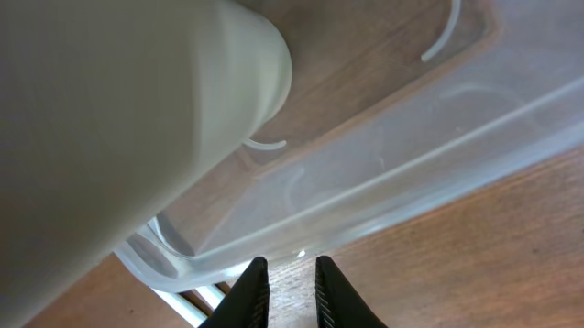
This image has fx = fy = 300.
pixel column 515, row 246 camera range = 0.170 metres.
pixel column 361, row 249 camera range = 0.204 metres.
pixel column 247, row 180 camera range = 0.213 metres.
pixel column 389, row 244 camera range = 0.195 metres.
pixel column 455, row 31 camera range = 0.142 metres.
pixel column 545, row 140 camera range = 0.146 metres.
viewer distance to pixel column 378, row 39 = 0.154 metres.
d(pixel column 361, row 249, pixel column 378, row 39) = 0.133 metres.
